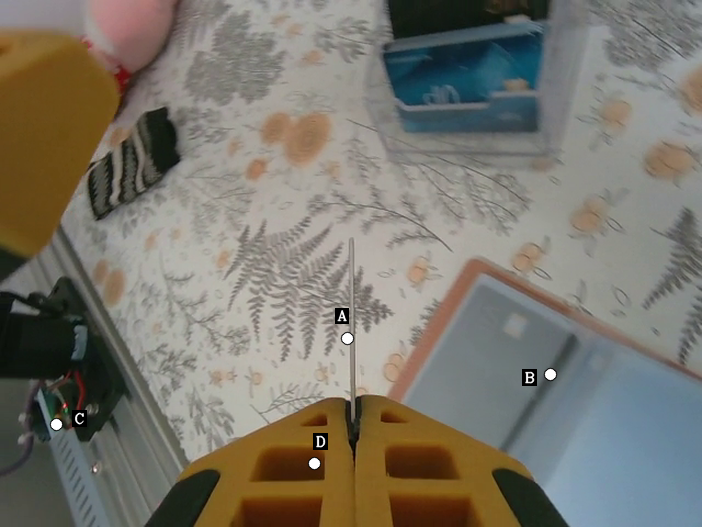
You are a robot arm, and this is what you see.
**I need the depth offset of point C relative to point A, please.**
163 millimetres

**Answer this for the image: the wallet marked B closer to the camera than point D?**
No

